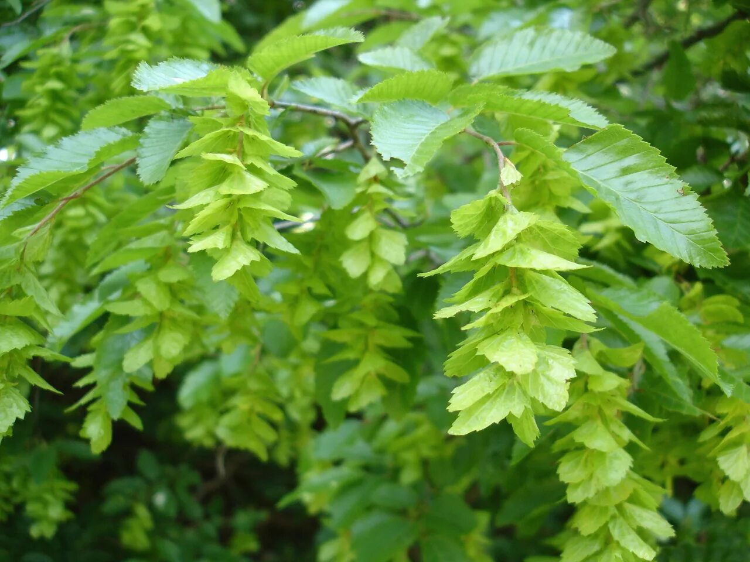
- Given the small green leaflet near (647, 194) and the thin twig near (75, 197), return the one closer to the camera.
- the small green leaflet
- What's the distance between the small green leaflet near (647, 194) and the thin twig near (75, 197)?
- roughly 21.2 cm
